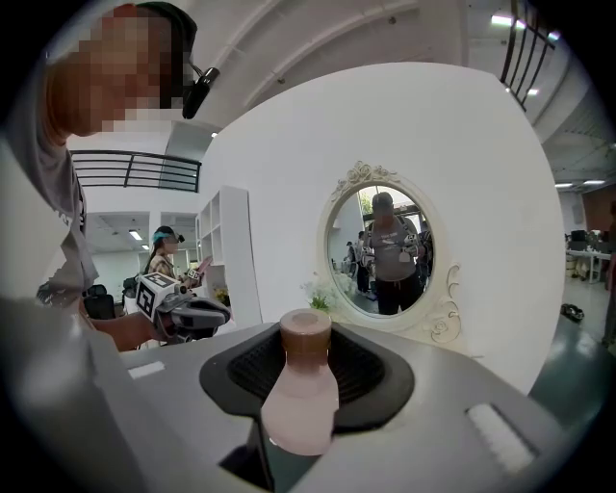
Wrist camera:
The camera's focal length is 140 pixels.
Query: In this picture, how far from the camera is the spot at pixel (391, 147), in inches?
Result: Depth: 19in.
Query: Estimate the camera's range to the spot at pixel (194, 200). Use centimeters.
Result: The depth is 251cm.
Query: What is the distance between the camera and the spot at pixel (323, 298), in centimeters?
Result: Close to 60cm.
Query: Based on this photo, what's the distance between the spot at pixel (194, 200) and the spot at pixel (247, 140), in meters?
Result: 2.16m or so.
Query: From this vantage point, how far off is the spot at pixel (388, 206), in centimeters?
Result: 54cm, roughly.
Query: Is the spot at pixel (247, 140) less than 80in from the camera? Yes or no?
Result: yes
